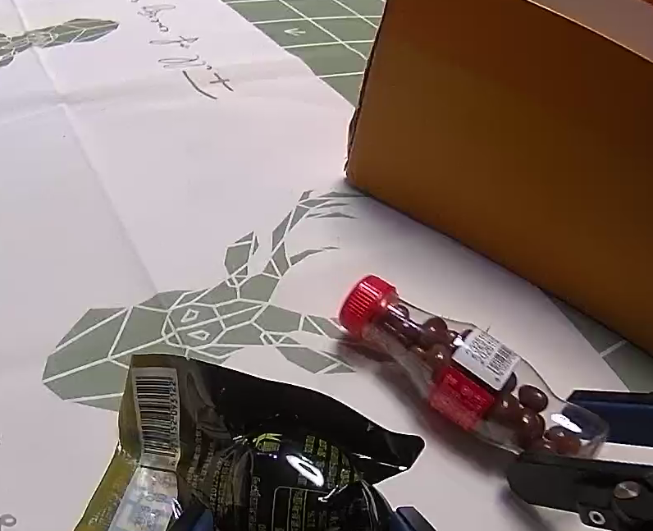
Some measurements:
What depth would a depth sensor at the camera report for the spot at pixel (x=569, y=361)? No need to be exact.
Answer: About 9 inches
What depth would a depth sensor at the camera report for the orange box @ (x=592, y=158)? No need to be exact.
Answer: About 9 inches
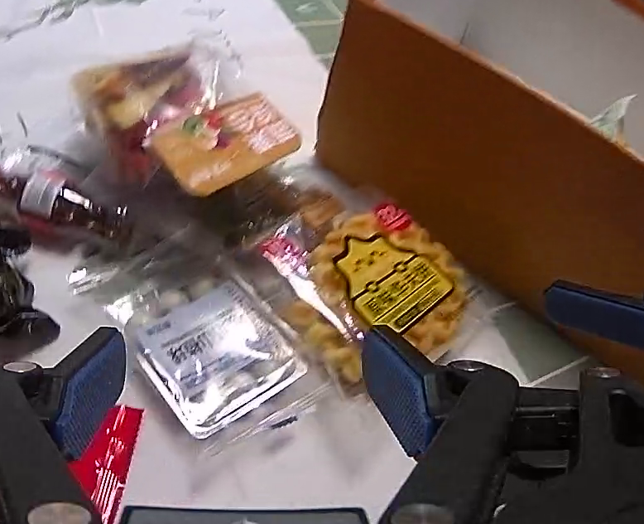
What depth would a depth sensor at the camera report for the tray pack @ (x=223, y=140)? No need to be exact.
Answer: About 11 inches
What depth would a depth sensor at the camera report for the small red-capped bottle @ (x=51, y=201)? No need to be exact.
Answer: About 11 inches
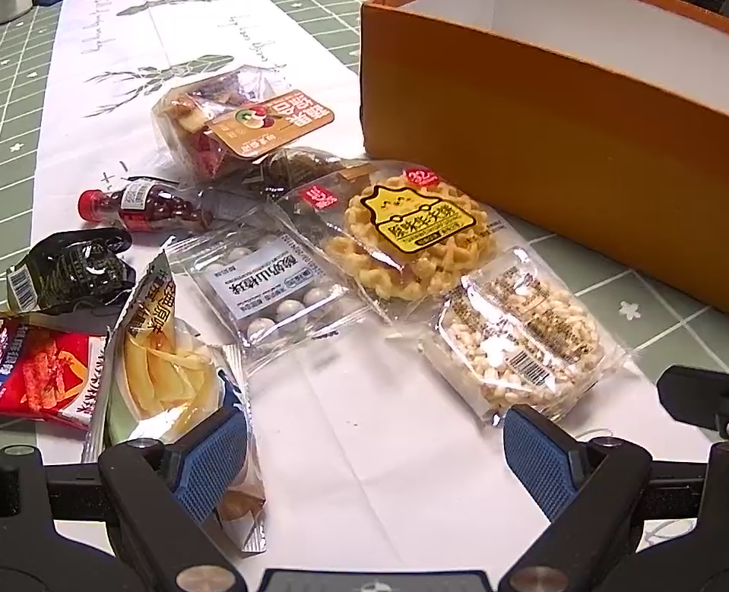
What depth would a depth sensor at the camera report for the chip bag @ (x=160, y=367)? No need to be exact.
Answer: About 7 inches
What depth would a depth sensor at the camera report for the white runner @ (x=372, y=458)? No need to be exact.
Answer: About 9 inches
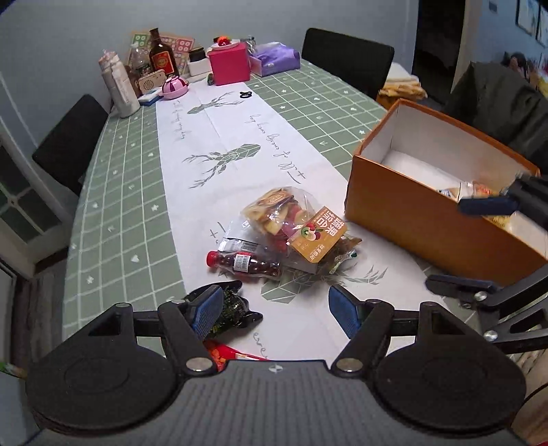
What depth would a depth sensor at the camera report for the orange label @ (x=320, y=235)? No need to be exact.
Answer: About 11 inches
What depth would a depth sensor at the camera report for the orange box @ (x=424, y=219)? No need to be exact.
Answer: About 10 inches
